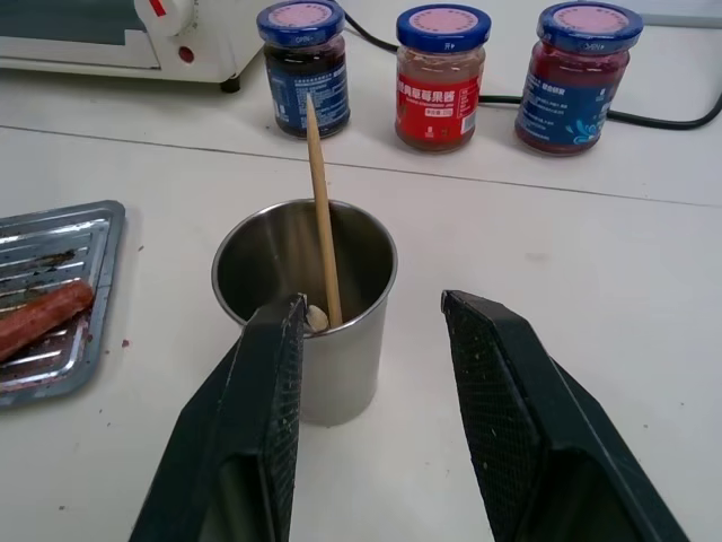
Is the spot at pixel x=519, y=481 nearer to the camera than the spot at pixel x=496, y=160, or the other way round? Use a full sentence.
Checking the spot at pixel x=496, y=160 against the spot at pixel x=519, y=481, the one with less depth is the spot at pixel x=519, y=481.
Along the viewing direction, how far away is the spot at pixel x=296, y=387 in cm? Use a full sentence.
Looking through the camera, the spot at pixel x=296, y=387 is about 8.1cm away.
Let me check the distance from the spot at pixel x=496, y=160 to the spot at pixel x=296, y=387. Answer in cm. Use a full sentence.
The actual distance between the spot at pixel x=496, y=160 and the spot at pixel x=296, y=387 is close to 29.6cm.
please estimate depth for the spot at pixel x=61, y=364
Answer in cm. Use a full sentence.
The spot at pixel x=61, y=364 sits 21.9cm from the camera.
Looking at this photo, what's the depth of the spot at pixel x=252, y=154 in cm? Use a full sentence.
The camera is separated from the spot at pixel x=252, y=154 by 34.9cm.
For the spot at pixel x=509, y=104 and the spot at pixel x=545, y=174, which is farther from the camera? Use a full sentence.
Looking at the spot at pixel x=509, y=104 and the spot at pixel x=545, y=174, the one further back is the spot at pixel x=509, y=104.
